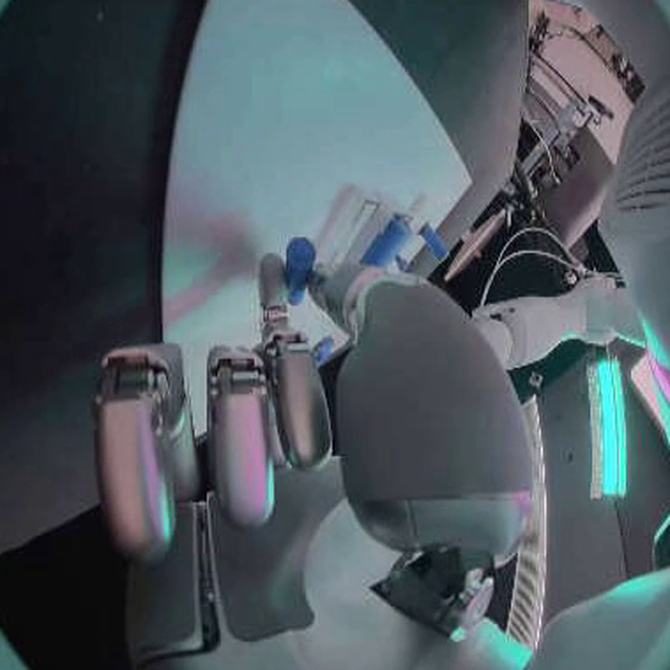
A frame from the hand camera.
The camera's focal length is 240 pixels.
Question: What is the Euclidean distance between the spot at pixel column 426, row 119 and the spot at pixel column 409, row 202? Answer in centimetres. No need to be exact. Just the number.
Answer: 8

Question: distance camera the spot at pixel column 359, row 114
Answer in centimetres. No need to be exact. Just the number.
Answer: 10

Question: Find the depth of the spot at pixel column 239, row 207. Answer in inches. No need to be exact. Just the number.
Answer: 4

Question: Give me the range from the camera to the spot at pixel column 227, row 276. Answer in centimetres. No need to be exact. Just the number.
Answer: 13

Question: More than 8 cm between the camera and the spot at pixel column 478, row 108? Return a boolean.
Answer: True

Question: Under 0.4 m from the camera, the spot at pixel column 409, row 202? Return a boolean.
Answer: True

